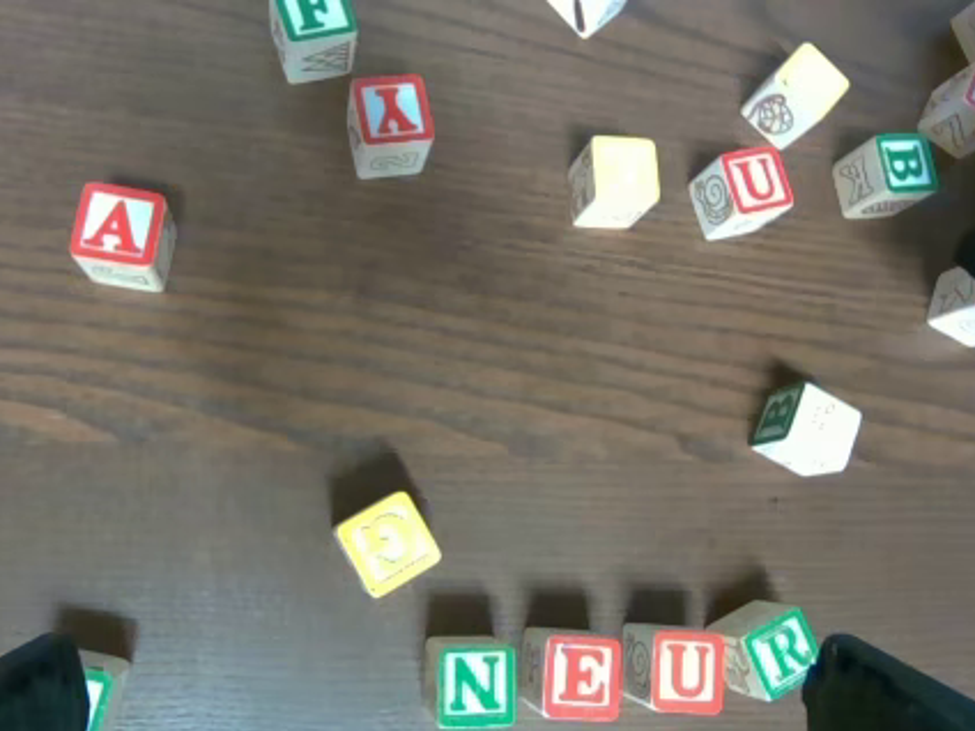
> What forward advance puts the fingertips level with the block located at (385, 539)?
Approx. 15.9 centimetres.
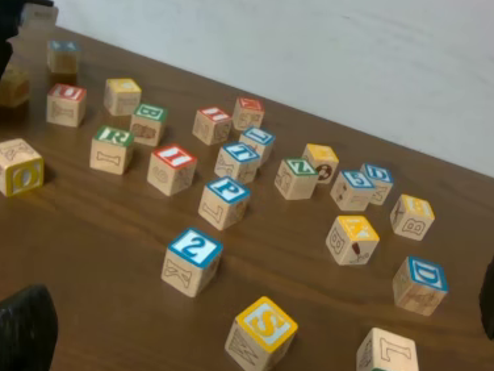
> What forward advance puts the fingertips level with the cube located at (12, 159)?
Approx. 21.3 centimetres.
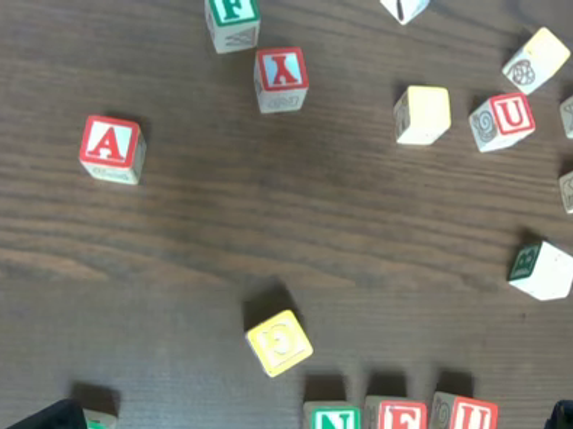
> What forward advance puts the fingertips level with the block located at (546, 267)?
Approx. 21.7 centimetres.
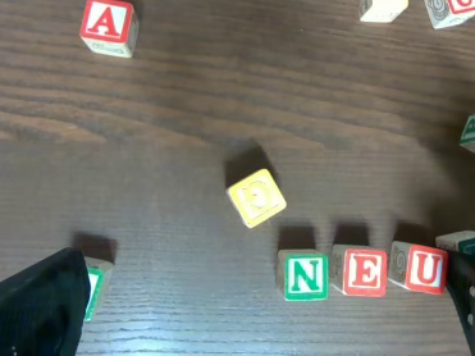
> What forward advance puts the fingertips level with the red-edged cube located at (357, 277)?
Approx. 13.8 centimetres.
